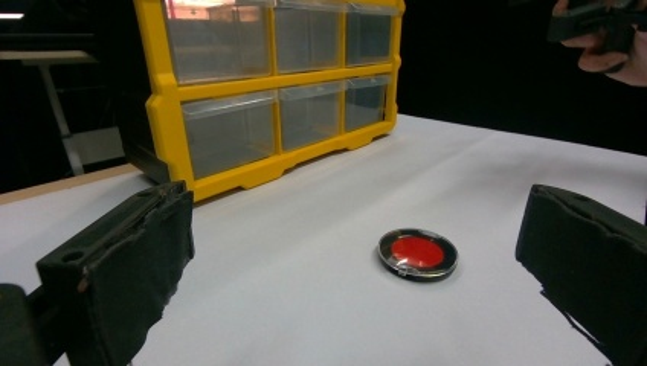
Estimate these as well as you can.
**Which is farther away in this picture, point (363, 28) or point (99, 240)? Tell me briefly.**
Point (363, 28).

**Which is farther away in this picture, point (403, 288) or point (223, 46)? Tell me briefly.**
Point (223, 46).

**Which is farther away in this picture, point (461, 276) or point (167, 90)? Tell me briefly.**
Point (167, 90).

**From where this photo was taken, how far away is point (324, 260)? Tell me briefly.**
Roughly 0.262 m from the viewpoint.

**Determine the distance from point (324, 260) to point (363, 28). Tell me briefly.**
Close to 0.356 m.

